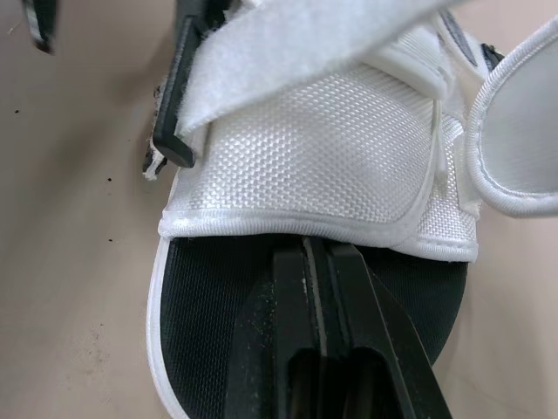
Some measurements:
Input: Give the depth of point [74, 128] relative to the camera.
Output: 4.8 inches.
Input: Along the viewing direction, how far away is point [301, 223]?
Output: 3.0 inches.
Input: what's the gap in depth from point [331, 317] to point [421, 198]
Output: 1.5 inches.
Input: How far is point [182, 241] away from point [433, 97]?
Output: 3.4 inches.
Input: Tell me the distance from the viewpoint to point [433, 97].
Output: 4.1 inches.
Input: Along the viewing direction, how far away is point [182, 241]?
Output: 3.5 inches.
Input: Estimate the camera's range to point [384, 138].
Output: 3.5 inches.
